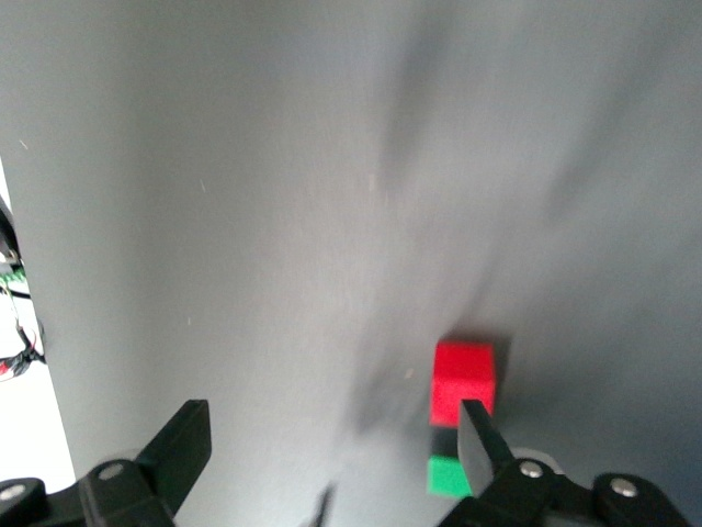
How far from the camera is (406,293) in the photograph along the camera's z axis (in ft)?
0.857

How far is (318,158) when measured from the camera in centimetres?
23.4

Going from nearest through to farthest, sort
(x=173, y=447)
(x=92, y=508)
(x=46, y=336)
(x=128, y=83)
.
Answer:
(x=92, y=508)
(x=173, y=447)
(x=128, y=83)
(x=46, y=336)

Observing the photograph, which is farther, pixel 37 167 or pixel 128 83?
pixel 37 167

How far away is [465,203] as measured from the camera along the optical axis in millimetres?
229

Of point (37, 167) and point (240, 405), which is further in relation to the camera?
point (240, 405)

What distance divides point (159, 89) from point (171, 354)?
193 mm

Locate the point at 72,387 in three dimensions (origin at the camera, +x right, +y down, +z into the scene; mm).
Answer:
(-248, 108, 371)

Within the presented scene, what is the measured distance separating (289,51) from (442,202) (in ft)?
0.364

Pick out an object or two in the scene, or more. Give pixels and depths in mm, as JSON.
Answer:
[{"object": "black cube", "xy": [444, 443], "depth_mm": 302}, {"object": "red cube", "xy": [463, 379], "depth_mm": 224}, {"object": "green cube", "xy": [449, 478], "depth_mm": 273}]

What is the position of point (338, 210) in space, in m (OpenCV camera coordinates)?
(-0.009, -0.032, 0.245)

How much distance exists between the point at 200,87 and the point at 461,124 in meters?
0.141

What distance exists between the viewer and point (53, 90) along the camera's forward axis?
24.9 cm

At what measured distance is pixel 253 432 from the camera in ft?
1.123

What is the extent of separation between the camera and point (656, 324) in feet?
0.767

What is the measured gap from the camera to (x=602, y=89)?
0.188 meters

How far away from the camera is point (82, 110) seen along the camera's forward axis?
0.821 feet

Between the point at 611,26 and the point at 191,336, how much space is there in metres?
0.308
